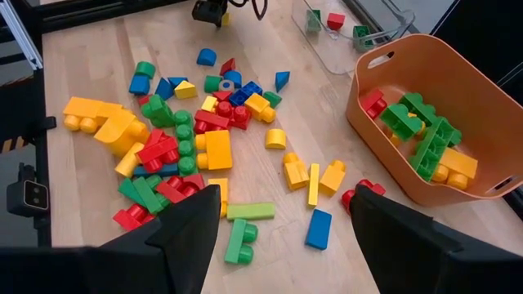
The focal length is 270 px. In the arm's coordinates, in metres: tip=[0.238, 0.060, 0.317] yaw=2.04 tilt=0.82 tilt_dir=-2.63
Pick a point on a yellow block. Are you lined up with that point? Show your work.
Yellow block: pixel (213, 141)
Spot straight below the gripper: (281, 255)
Offset right in the image ≈ -0.110 m
Offset up in the image ≈ 0.178 m
Image right, in the arm's axes = (cos(yaw), sin(yaw)) = (cos(2.04), sin(2.04)) = (-0.452, 0.892)
Image up, in the arm's axes = (-sin(yaw), cos(yaw)) = (-0.892, -0.452)
Move = offset right × image right + offset up × image up = -0.110 × (-0.452, 0.892) + 0.178 × (-0.892, -0.452) = (-0.109, -0.179) m
Target = tip + move = (0.238, 0.060) + (-0.109, -0.179) = (0.129, -0.119) m
Length of the move = √((-0.109)² + (-0.179)²) = 0.210 m
Lined up (within 0.02 m)? 0.210 ≥ 0.02, so no
